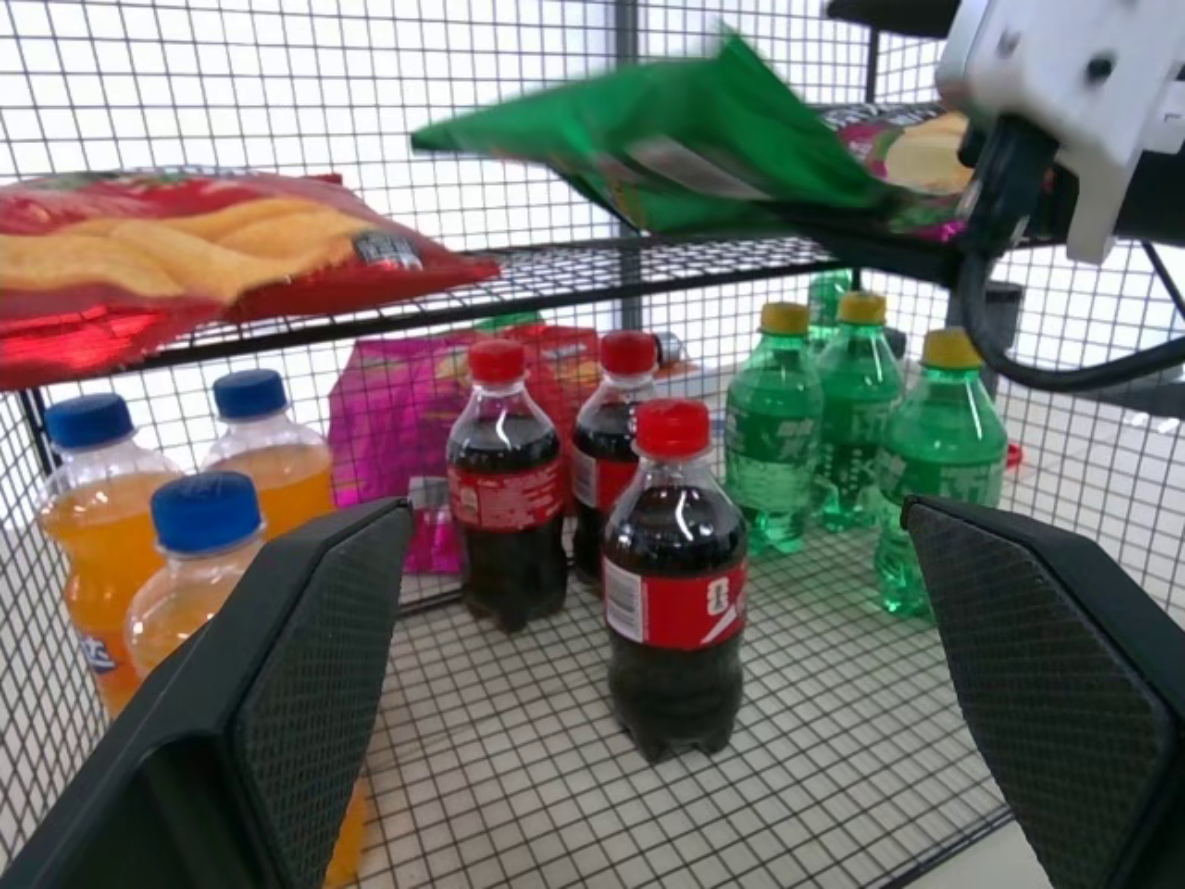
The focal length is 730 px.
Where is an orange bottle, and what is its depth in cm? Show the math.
Location: (97, 495)
Edges: (95, 681), (116, 394)
Apparent size = √((116 − 95)² + (681 − 394)²) = 288 px
Real size ≈ 12.3 cm
Distance from the camera = focal length × real size / apparent size = 730 × 12.3 / 288 = 31.2 cm
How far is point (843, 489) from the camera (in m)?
0.475
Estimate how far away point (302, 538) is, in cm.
8.0
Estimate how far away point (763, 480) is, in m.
0.434
